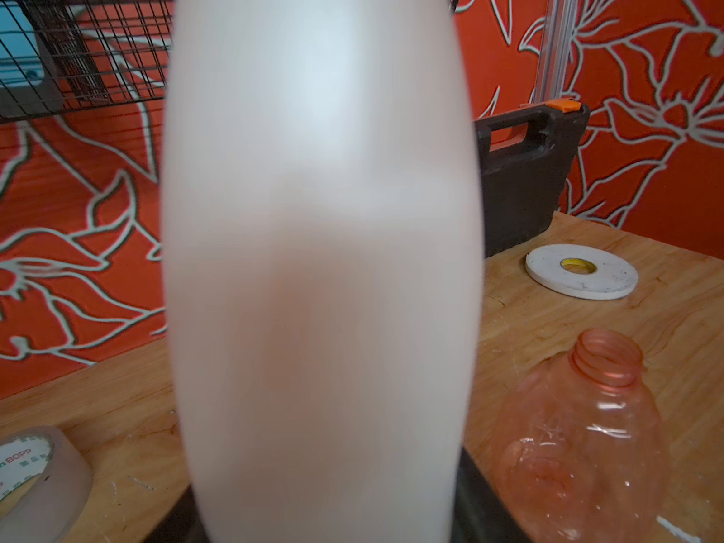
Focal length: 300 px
distance camera to the surface at (x=634, y=285) - 384 mm
the surface at (x=111, y=315) z-depth - 379 mm
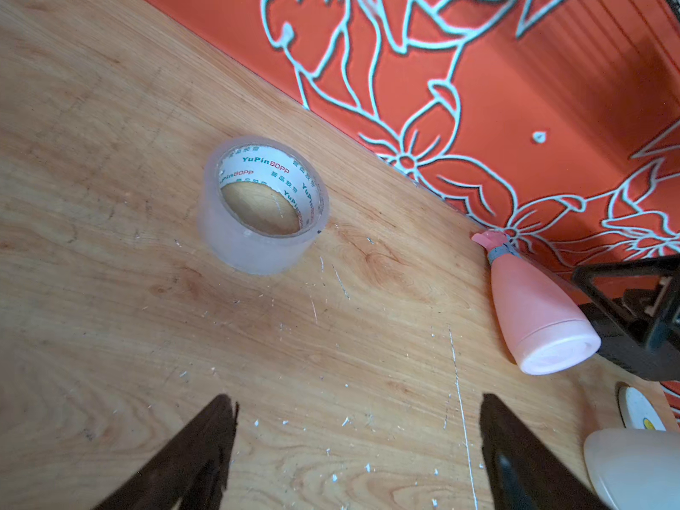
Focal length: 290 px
distance camera to the surface at (x=497, y=239) - 404 mm
the surface at (x=468, y=191) z-depth - 432 mm
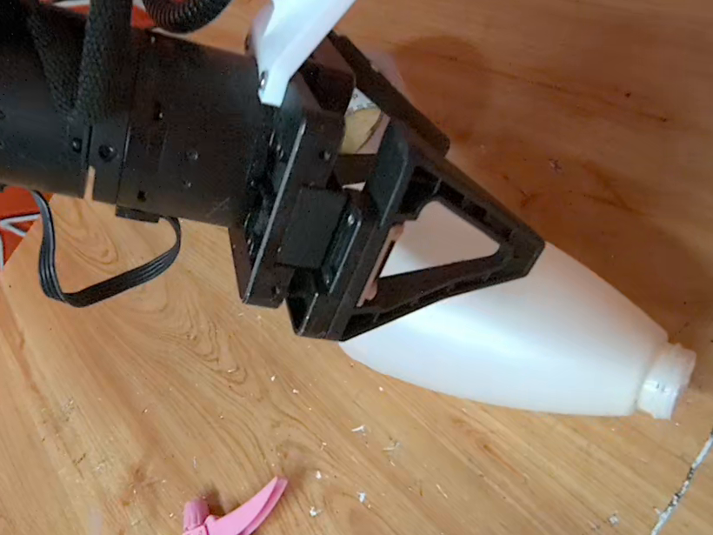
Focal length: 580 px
distance camera to the surface at (x=376, y=195) - 182 mm
the cream-white bottle at (x=537, y=338) z-depth - 229 mm
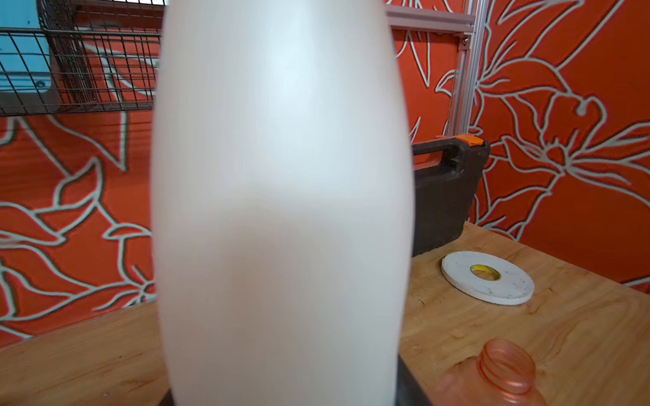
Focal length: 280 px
distance camera to the white tape roll at (x=486, y=283) - 435 mm
the black case at (x=441, y=199) z-depth - 469 mm
